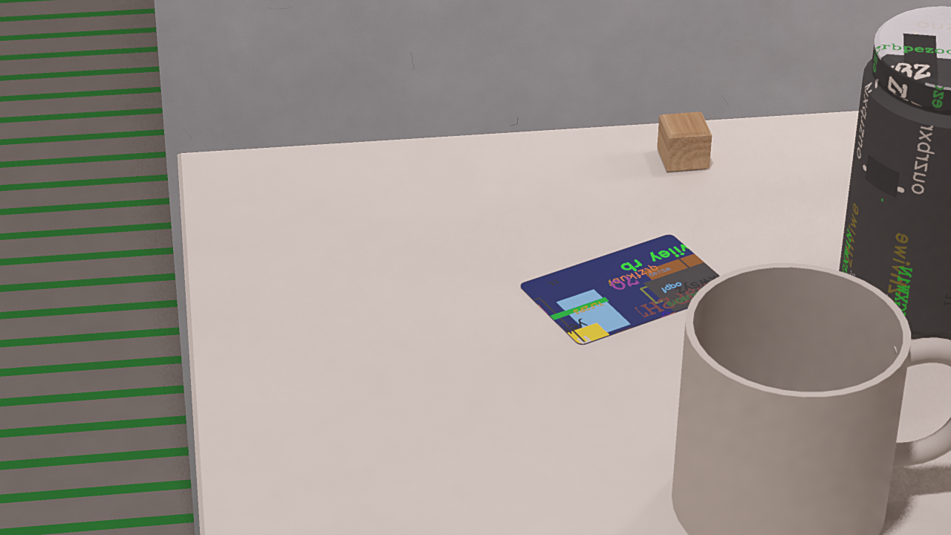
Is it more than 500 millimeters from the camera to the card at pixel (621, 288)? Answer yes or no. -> yes
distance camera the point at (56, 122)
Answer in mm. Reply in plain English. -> It's roughly 2627 millimeters from the lens.
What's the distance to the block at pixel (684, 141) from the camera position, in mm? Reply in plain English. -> 1160 millimeters.
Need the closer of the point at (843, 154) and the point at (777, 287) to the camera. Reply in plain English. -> The point at (777, 287) is closest.
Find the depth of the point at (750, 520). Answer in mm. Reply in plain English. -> Roughly 919 millimeters.
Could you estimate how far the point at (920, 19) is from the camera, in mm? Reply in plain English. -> Its depth is about 1028 millimeters.
